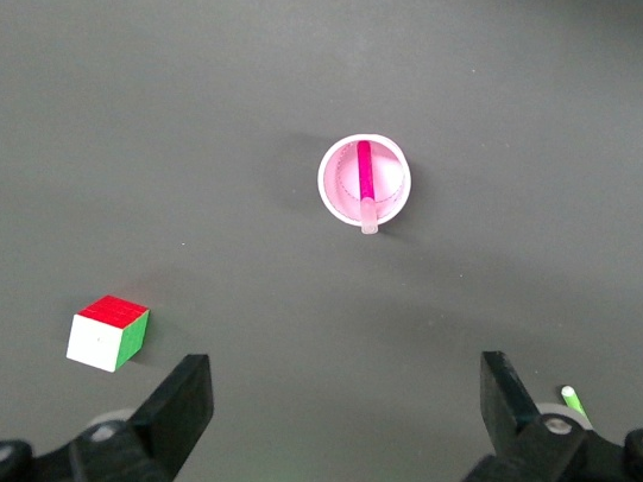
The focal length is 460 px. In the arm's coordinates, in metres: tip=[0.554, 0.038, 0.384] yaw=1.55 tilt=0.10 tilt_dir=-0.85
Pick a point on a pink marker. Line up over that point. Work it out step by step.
Pink marker: at (369, 219)
Where the gripper would land: (393, 209)
Offset right in the image ~ -0.020 m
Offset up in the image ~ 0.006 m, after correcting for the viewing angle (in raw pixels, the point is below the landing spot)
Image right, in the arm's axes = (cos(yaw), sin(yaw)) = (cos(1.55), sin(1.55)) = (0.021, 1.000)
Image up, in the arm's axes = (-sin(yaw), cos(yaw)) = (-1.000, 0.021)
Move = offset right * image right + offset up * image up = -0.020 * (0.021, 1.000) + 0.006 * (-1.000, 0.021) = (-0.006, -0.020) m
Goal = tip + move = (0.554, 0.038) + (-0.006, -0.020) = (0.548, 0.018) m
Distance to move = sqrt((-0.006)**2 + (-0.020)**2) = 0.021 m
Lined up to begin with (within 0.02 m)? 0.021 >= 0.02, so no
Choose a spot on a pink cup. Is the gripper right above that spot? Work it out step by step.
Pink cup: at (338, 173)
Where the gripper would land: (393, 209)
Offset right in the image ~ -0.062 m
Offset up in the image ~ 0.045 m
Image right, in the arm's axes = (cos(yaw), sin(yaw)) = (cos(1.55), sin(1.55)) = (0.021, 1.000)
Image up, in the arm's axes = (-sin(yaw), cos(yaw)) = (-1.000, 0.021)
Move = offset right * image right + offset up * image up = -0.062 * (0.021, 1.000) + 0.045 * (-1.000, 0.021) = (-0.046, -0.061) m
Goal = tip + move = (0.554, 0.038) + (-0.046, -0.061) = (0.508, -0.023) m
Distance to move = sqrt((-0.046)**2 + (-0.061)**2) = 0.076 m
Lined up (within 0.02 m)? 0.076 >= 0.02, so no
